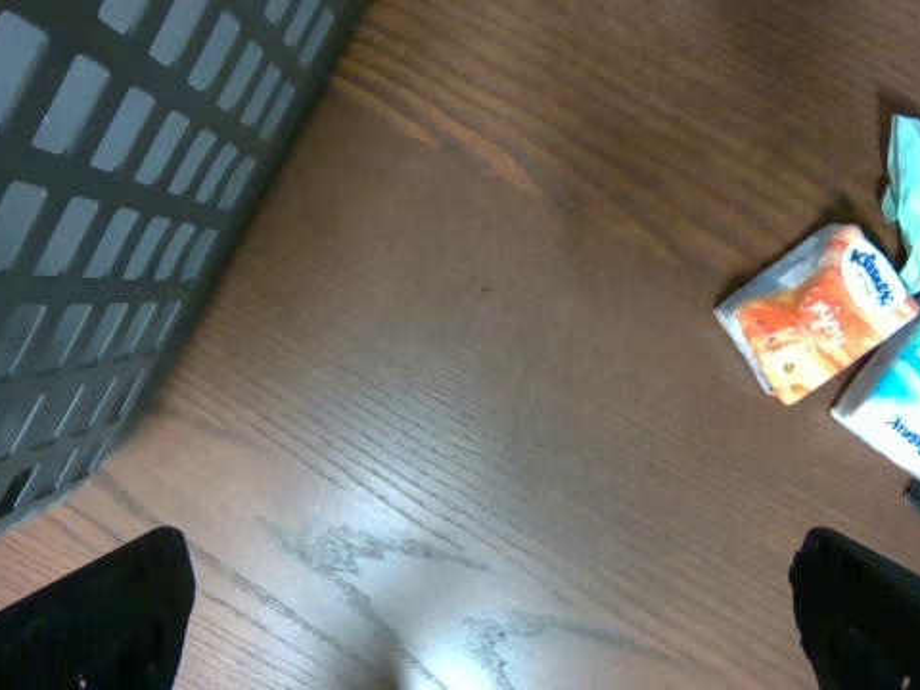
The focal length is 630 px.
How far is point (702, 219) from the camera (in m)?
0.309
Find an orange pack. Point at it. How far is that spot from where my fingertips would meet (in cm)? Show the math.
Where the fingertips would meet: at (478, 566), depth ≈ 9.5 cm
Orange pack: at (823, 305), depth ≈ 27.4 cm
Ahead = object depth - fingertip depth = 27.4 - 9.5 = 17.9 cm
Right of the fingertips ≈ 15.0 cm
Down from the fingertips ≈ -5.2 cm
Straight-line distance = sqrt(ahead^2 + right^2 + down^2) = sqrt(17.9^2 + 15.0^2 + (-5.2)^2) = 23.9 cm
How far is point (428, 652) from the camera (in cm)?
32.5
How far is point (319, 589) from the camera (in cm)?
32.8
